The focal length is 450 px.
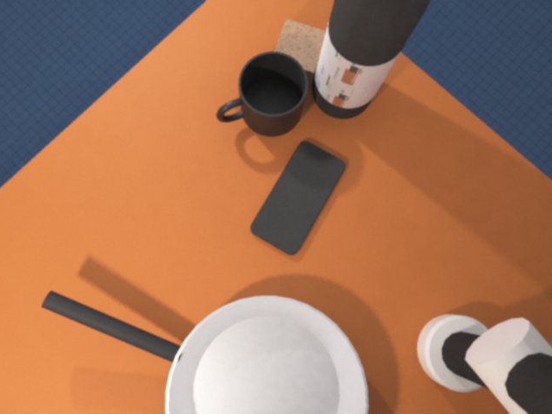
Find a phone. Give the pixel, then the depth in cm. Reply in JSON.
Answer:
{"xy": [297, 197], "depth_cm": 61.3}

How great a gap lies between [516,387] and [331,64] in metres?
0.374

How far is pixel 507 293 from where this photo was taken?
23.95 inches

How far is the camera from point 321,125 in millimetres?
641

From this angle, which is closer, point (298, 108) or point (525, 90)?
point (298, 108)

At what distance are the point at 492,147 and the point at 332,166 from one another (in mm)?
232

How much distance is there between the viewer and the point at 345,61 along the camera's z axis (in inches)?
19.54

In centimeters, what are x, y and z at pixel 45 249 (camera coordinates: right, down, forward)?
(-31.0, 5.7, 59.6)

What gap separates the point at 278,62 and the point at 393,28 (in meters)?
0.208

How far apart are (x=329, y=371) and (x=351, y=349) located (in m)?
0.055

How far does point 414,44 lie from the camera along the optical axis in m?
1.501

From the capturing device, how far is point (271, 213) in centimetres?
60.8

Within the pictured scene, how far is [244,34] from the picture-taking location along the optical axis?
66.3cm

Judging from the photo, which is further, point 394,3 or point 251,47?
point 251,47

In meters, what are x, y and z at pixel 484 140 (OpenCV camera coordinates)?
(0.296, -0.095, 0.646)

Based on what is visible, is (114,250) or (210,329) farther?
(114,250)

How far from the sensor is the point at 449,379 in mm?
552

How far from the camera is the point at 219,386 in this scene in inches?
22.43

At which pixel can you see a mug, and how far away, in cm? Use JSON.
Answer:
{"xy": [269, 94], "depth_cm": 64.3}
